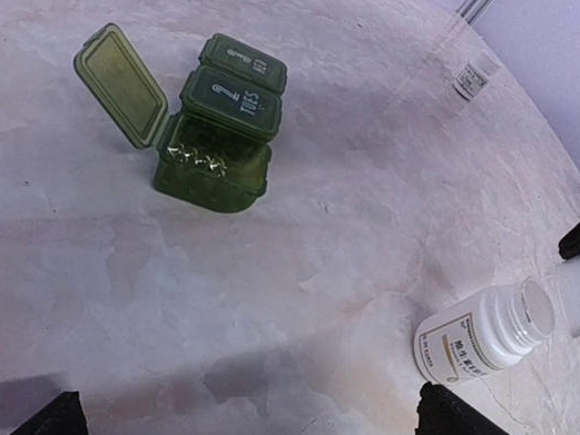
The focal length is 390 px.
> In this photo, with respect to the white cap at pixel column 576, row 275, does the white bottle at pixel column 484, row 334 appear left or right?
left
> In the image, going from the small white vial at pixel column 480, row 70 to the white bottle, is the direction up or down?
down
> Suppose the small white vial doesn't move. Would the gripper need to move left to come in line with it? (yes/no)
no
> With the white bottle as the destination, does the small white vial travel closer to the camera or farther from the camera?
closer
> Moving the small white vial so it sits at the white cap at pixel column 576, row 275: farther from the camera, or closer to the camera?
closer
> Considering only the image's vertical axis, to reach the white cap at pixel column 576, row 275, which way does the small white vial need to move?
down
